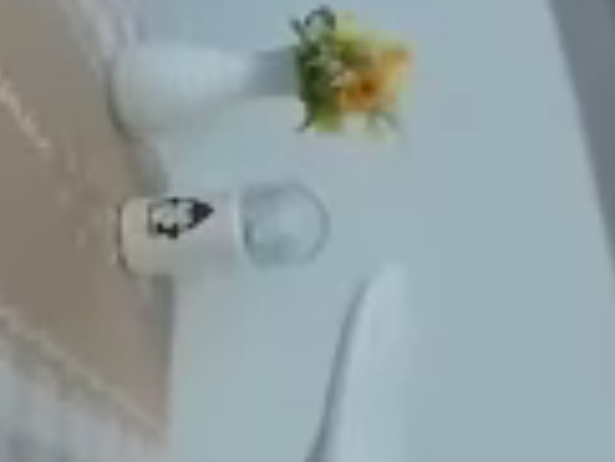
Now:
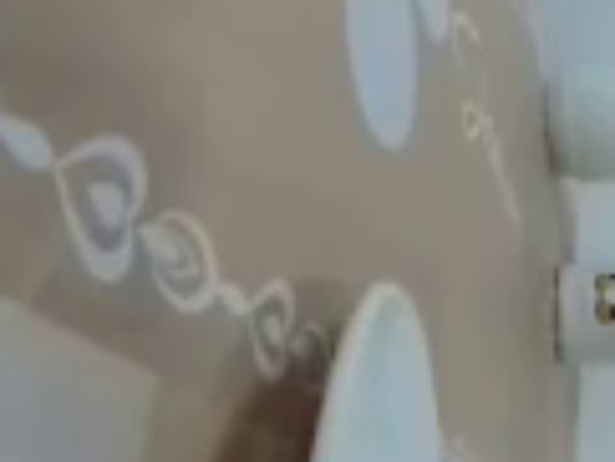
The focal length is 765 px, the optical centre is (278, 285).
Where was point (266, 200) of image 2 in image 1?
out of view
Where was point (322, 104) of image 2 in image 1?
out of view
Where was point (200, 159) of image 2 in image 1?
out of view
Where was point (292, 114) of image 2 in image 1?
out of view
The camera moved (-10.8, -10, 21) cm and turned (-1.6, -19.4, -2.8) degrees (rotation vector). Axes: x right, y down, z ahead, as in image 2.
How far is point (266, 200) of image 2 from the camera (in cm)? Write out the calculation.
In image 1: out of view, so can't triangulate
Depth ≈ 13.7 cm
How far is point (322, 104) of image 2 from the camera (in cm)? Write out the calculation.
In image 1: out of view, so can't triangulate
Depth ≈ 16.2 cm
